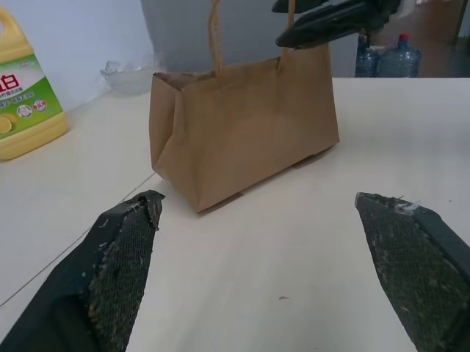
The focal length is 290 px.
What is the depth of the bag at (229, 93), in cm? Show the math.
True span ~ 20.7 cm
Opposite edges: (150, 134), (327, 45)
Span in pixels = sqrt((327 - 150)**2 + (134 - 45)**2) = 198 px
Distance = focal length * true span / span in pixels = 290 * 20.7 / 198 = 30.3 cm
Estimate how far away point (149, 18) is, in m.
0.824
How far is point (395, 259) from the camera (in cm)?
7.8
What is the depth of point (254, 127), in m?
0.305
